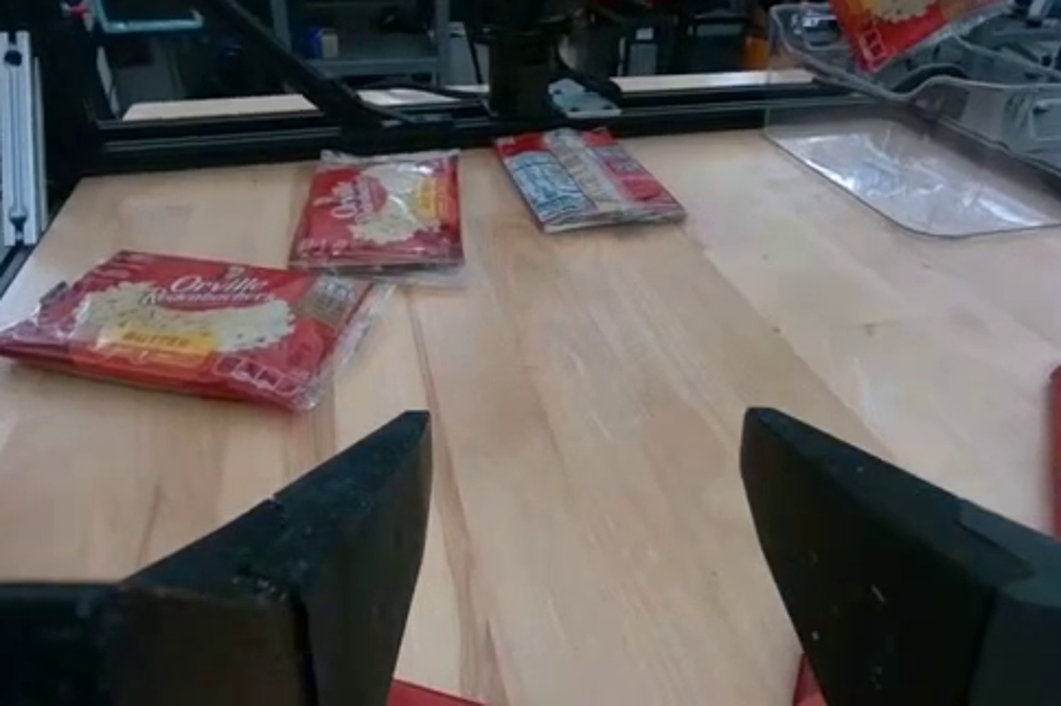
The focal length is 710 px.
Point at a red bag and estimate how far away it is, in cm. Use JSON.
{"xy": [378, 224], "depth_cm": 44.6}
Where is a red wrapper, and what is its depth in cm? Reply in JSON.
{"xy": [174, 323], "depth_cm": 34.9}
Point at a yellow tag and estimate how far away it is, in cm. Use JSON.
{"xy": [126, 334], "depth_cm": 34.2}
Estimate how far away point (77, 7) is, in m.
2.12
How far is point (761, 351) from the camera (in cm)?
36.3
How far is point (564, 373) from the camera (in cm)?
34.5
